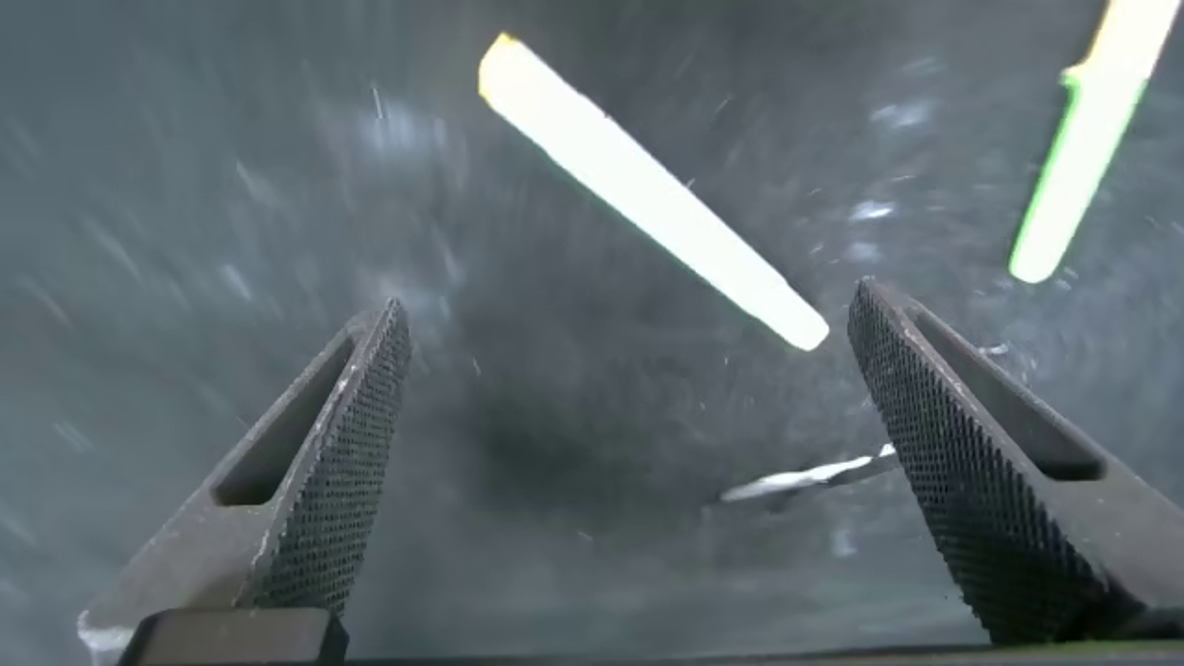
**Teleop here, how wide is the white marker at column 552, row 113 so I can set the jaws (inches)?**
The estimated width of the white marker at column 552, row 113 is 0.7 in.

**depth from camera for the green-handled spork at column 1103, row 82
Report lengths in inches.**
Looking through the camera, the green-handled spork at column 1103, row 82 is about 8.4 in away.

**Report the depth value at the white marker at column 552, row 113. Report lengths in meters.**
The camera is separated from the white marker at column 552, row 113 by 0.175 m.

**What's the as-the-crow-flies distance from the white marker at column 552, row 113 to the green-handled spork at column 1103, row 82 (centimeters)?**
The distance separating the white marker at column 552, row 113 and the green-handled spork at column 1103, row 82 is roughly 20.1 cm.

